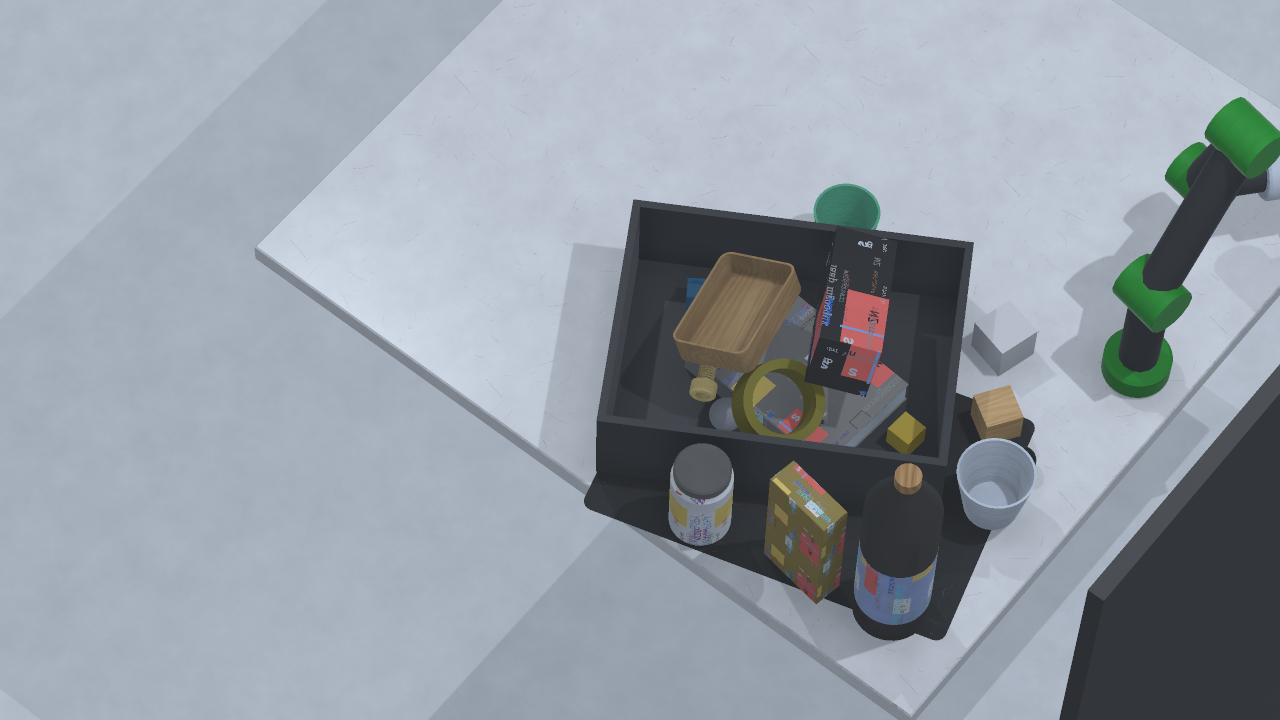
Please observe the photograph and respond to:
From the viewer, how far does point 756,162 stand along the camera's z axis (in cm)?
544.9

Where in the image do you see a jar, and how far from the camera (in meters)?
(701, 494), 5.080 meters

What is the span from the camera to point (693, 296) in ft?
17.449

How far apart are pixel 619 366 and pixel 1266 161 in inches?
31.49

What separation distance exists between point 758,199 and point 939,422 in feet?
1.214

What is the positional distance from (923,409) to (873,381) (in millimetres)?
71

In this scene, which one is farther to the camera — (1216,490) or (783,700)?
(783,700)

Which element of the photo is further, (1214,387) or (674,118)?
(1214,387)

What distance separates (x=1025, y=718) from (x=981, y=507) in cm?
100.8

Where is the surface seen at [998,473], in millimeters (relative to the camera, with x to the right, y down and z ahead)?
(414, 131, 5217)

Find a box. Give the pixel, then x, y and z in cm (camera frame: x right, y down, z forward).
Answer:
(851, 311), at (24.1, -5.5, 515.0)

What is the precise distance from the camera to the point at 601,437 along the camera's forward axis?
16.932 ft

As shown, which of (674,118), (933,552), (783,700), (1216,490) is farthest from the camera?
(783,700)

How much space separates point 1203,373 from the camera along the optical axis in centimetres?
531.1

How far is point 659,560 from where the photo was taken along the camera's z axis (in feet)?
20.331

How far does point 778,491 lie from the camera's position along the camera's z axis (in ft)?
16.504

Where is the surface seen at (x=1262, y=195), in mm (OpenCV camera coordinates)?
(731, -193, 5309)

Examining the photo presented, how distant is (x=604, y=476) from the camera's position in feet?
17.158

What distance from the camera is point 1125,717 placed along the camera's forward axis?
4993 millimetres
